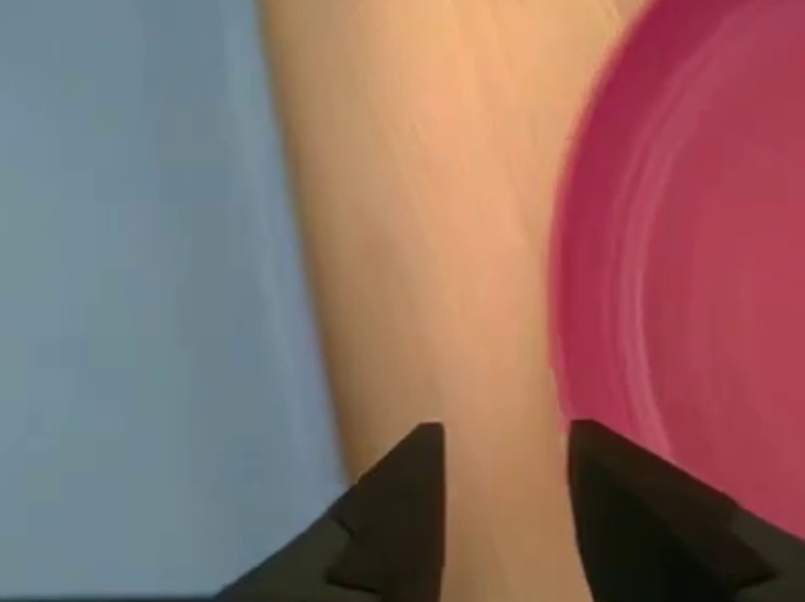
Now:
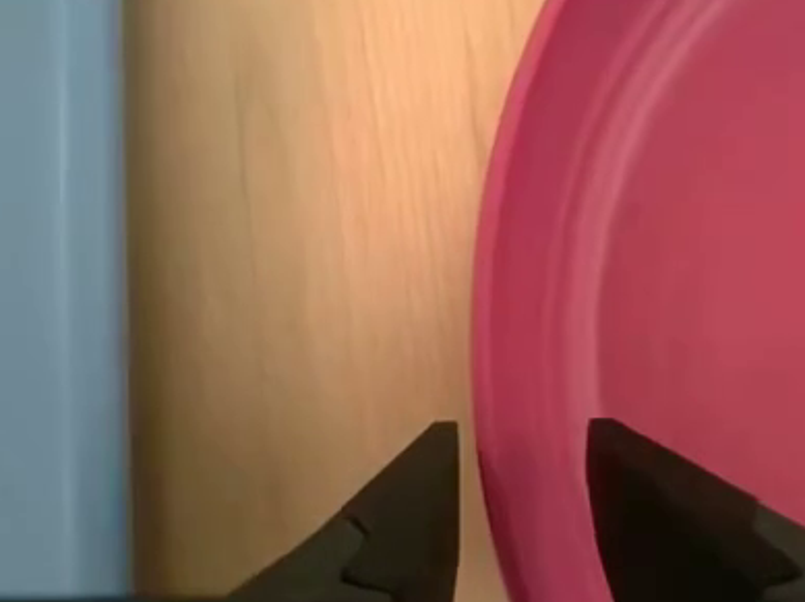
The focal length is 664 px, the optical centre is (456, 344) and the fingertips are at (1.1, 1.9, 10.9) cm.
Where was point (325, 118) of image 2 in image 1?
[435, 265]
